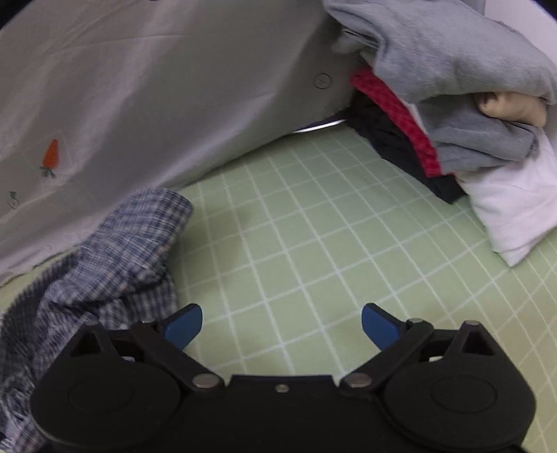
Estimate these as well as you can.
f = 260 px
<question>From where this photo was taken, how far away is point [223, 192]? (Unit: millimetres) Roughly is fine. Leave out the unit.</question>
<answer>353</answer>
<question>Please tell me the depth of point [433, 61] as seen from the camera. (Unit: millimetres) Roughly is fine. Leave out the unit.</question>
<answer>146</answer>
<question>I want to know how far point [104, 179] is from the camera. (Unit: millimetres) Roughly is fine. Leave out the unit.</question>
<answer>310</answer>
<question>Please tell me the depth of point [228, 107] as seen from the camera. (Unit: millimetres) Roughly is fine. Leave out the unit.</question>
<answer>309</answer>
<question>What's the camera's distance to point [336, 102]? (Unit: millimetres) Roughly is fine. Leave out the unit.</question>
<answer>363</answer>
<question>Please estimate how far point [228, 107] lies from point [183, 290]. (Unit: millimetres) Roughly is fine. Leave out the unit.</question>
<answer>242</answer>
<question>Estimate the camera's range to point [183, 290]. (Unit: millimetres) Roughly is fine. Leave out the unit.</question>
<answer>267</answer>
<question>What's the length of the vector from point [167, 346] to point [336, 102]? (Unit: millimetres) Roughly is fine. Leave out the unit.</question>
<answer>407</answer>
